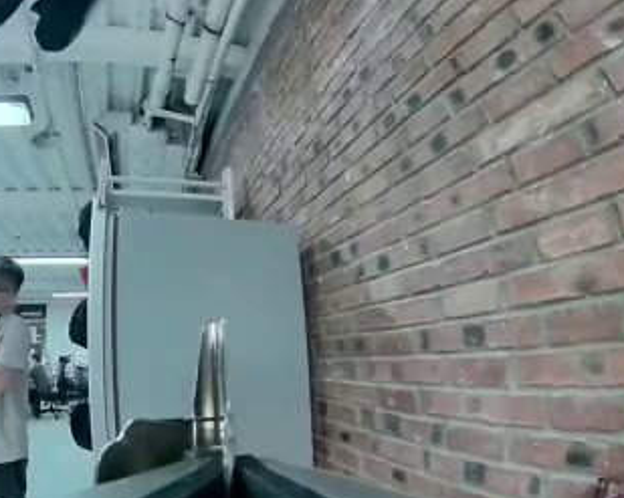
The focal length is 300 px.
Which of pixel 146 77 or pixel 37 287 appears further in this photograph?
pixel 37 287

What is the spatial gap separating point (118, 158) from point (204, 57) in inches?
47.46

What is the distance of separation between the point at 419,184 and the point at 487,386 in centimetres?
38.9

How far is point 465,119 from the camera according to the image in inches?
21.36

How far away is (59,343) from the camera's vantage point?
4083 millimetres

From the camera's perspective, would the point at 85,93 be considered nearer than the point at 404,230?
No

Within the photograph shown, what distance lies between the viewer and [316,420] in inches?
32.81

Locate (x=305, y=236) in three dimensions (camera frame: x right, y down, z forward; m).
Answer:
(-0.018, -0.039, 0.978)

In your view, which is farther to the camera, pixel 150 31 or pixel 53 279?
pixel 53 279

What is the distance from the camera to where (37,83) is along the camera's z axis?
1.253 meters

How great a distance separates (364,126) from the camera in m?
0.773

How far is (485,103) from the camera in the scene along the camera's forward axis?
50.7 cm

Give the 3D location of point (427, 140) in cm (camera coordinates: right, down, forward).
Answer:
(23.1, -21.7, 61.6)

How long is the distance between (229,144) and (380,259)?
4.508 ft

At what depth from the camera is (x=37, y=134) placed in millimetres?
1433

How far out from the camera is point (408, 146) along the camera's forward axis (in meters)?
0.653

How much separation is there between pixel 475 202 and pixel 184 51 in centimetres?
169.6

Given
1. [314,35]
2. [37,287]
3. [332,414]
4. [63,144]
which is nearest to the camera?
[332,414]

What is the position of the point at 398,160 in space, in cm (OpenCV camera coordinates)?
(18.8, -19.2, 67.6)

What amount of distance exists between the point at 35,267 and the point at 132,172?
3.099m

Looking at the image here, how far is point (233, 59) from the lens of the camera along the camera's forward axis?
1642 mm

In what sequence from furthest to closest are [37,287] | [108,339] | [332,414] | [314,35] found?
[37,287], [314,35], [332,414], [108,339]

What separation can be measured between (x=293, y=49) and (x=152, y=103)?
0.993 metres
